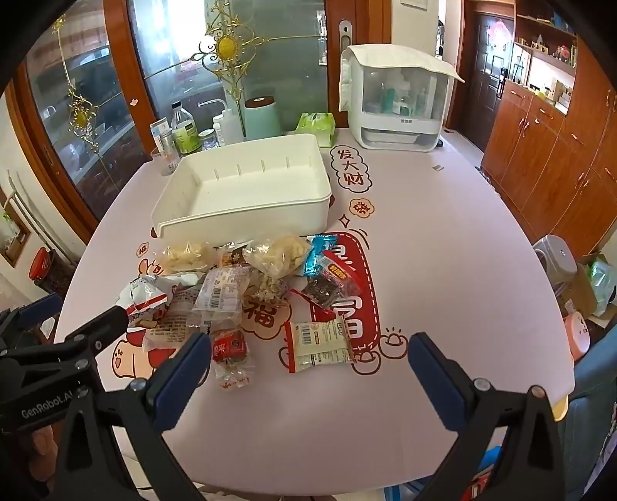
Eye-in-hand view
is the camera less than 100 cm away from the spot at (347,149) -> Yes
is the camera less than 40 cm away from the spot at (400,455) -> Yes
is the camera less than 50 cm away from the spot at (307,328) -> Yes
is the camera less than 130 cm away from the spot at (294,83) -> Yes
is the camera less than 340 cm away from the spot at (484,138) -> Yes
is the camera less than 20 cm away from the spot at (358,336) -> No
